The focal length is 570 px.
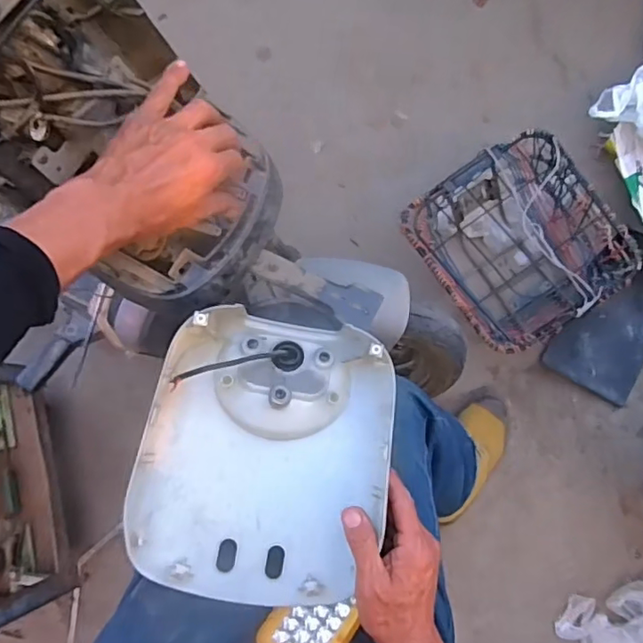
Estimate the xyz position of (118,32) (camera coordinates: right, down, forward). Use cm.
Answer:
(-18.8, -27.0, 55.7)

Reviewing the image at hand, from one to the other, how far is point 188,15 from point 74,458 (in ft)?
3.144

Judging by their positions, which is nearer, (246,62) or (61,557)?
(61,557)

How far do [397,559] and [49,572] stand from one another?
752mm

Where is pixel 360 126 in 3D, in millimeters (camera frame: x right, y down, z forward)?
(82, -386, 1138)

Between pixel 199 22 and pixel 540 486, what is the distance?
1173 mm

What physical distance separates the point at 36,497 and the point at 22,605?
0.665ft

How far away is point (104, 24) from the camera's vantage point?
54.9cm

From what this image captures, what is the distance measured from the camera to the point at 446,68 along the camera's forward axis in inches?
43.94

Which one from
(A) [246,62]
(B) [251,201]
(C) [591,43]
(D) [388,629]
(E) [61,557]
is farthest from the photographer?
(A) [246,62]

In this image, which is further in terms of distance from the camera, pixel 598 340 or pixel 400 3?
pixel 400 3

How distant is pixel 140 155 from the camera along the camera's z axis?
1.562 feet

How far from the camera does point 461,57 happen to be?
1115 mm

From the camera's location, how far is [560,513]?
3.254ft

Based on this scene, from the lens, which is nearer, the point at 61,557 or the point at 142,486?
the point at 142,486

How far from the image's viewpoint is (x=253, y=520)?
1.741 ft

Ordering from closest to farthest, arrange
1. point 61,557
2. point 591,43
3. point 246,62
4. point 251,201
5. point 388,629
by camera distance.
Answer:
point 388,629, point 251,201, point 61,557, point 591,43, point 246,62

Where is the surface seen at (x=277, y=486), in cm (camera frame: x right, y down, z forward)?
(-4.0, 15.9, 53.8)

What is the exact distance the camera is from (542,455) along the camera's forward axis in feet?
3.317

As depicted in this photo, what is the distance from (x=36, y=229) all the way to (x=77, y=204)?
4.0 centimetres

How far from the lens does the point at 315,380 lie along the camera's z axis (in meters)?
0.535

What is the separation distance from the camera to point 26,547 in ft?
3.236

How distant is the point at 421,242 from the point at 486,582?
613 millimetres
